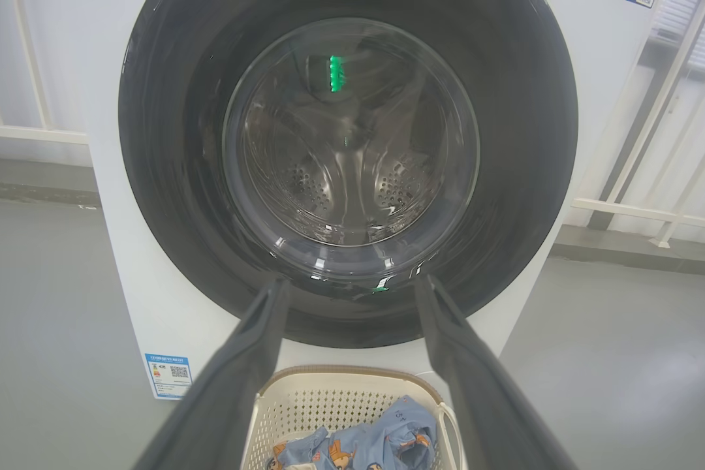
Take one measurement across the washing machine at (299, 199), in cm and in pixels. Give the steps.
Actual size: about 51.6 cm
Edges: (102, 199), (570, 199)
Size in the image = 570 - 102 = 468 px
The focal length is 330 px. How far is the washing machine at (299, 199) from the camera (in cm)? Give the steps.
Distance from the camera = focal length * actual size / size in the image = 330 * 51.6 / 468 = 36.4 cm
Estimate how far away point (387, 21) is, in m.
0.28
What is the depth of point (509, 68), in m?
0.29
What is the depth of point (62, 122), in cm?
102.1
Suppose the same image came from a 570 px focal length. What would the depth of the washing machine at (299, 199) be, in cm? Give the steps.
Distance from the camera = focal length * actual size / size in the image = 570 * 51.6 / 468 = 62.8 cm
